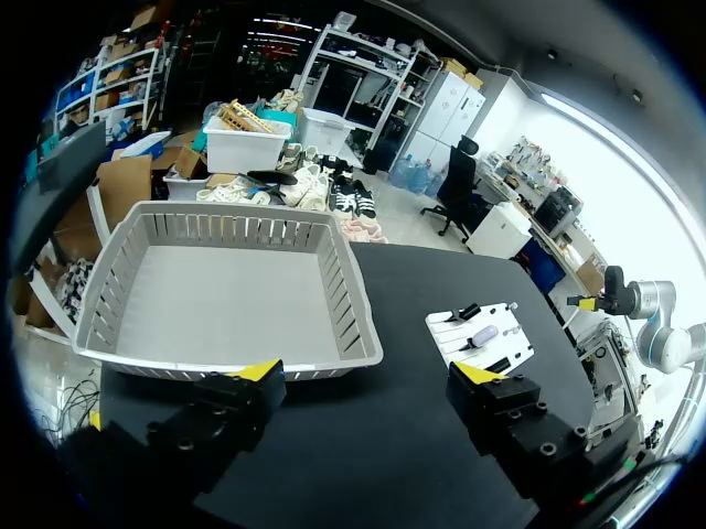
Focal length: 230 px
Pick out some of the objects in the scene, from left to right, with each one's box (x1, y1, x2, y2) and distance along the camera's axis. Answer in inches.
- gray plastic basket: [73, 202, 383, 380], 9.6 in
- white plastic bin: [163, 176, 211, 201], 42.2 in
- cardboard box: [175, 147, 207, 180], 40.3 in
- white plastic bin: [204, 116, 292, 174], 30.6 in
- white shoe: [279, 164, 320, 207], 31.1 in
- white plastic bin: [300, 108, 355, 155], 45.3 in
- black sneaker: [332, 176, 356, 219], 37.4 in
- black sneaker: [352, 180, 377, 224], 37.4 in
- white cabinet: [418, 73, 470, 140], 92.5 in
- black office chair: [420, 136, 479, 244], 94.8 in

